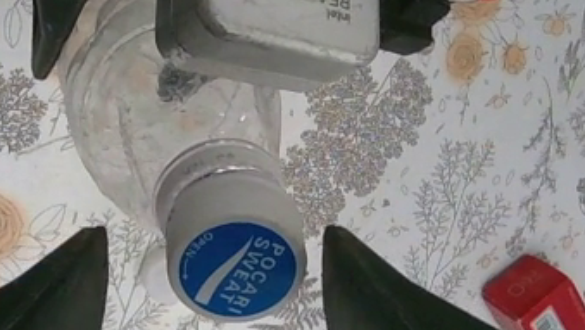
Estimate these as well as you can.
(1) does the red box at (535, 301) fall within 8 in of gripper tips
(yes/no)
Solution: no
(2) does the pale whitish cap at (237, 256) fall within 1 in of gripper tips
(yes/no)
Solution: yes
